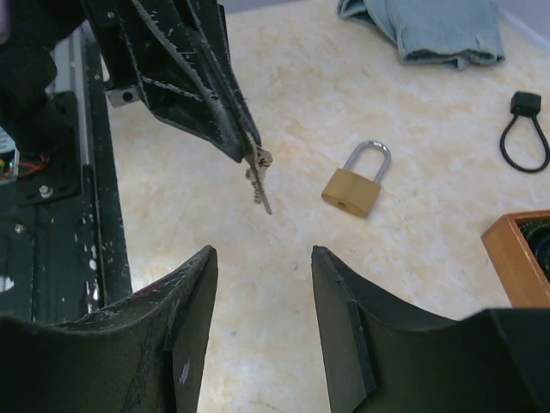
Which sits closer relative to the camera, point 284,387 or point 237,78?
point 284,387

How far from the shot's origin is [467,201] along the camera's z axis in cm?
39.6

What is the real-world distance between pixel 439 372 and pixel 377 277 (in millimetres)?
315

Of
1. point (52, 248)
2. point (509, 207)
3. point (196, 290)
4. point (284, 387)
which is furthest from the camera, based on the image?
point (509, 207)

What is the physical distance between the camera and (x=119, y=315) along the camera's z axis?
0.08 meters

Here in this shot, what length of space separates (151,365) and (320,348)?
272 mm

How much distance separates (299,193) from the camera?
1.326ft

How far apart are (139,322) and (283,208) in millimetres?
325

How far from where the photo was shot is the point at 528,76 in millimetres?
523

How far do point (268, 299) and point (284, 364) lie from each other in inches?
2.40

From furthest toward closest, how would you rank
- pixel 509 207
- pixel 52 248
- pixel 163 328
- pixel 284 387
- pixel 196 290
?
pixel 509 207 > pixel 52 248 > pixel 284 387 > pixel 196 290 > pixel 163 328

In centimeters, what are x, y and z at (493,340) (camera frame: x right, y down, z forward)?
(2.3, 1.4, 3.6)

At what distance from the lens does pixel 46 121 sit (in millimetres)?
400

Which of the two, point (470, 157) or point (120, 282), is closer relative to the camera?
point (120, 282)

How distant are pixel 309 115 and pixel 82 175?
0.31 m

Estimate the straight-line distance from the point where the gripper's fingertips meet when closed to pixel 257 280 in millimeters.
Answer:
204

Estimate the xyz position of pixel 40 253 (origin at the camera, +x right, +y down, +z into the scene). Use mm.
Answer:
(-252, 47, 358)

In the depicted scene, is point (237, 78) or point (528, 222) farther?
point (237, 78)

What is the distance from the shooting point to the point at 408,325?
0.06 meters

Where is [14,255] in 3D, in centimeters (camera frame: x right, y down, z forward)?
(-27.7, 5.0, 35.4)

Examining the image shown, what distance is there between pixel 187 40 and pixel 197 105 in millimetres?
32

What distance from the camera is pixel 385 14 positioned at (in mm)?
556

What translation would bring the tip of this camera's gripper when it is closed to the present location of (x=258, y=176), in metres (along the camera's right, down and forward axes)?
(-0.005, -0.037, 0.023)

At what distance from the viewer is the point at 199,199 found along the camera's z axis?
40.0cm

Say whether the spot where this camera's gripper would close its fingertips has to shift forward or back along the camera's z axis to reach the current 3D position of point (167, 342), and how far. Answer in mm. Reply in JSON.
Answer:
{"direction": "back", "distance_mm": 74}

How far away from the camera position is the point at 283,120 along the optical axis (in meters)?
0.47

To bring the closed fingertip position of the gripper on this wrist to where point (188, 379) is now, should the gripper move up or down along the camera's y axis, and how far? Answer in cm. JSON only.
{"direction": "down", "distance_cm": 2.8}
